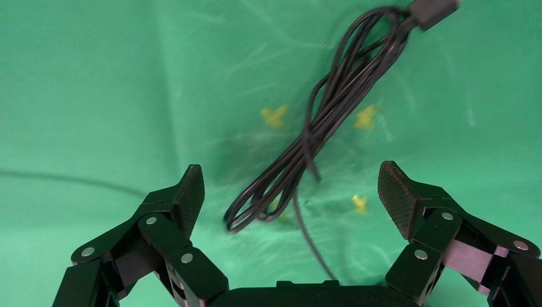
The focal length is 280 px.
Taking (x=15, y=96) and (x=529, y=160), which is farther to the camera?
(x=529, y=160)

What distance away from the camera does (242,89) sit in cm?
15.5

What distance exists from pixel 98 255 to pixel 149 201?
3.0cm

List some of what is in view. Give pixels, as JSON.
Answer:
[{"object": "USB plug", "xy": [431, 9]}]

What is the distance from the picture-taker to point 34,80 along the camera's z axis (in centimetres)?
14.0

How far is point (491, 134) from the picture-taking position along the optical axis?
0.609ft

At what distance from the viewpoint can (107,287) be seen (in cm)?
8.3

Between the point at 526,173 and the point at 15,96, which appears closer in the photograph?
the point at 15,96

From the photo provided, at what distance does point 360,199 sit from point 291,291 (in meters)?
0.13

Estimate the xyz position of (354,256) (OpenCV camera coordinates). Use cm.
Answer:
(6.0, 7.4, 20.4)

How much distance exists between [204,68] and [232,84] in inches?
0.67

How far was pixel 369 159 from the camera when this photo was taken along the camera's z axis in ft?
0.59

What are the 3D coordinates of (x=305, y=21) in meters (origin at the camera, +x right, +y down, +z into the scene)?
(0.017, -0.072, 0.148)

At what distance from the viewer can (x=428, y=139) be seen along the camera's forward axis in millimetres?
181

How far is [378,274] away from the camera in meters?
0.21

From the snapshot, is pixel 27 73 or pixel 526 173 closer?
pixel 27 73

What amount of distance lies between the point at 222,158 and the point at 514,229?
0.765 feet

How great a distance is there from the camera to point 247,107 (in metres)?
0.16
